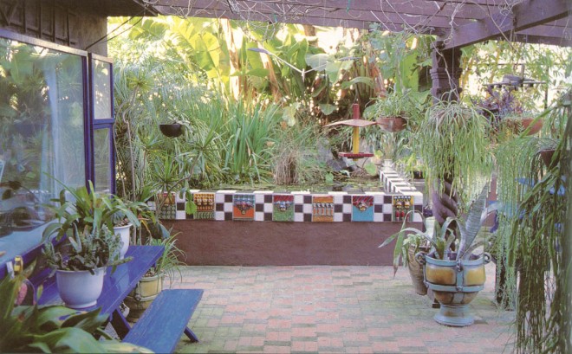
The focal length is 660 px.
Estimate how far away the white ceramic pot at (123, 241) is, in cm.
478.5
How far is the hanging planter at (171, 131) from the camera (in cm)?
604.7
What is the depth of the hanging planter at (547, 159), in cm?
308.4
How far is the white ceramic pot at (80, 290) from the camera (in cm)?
356.6
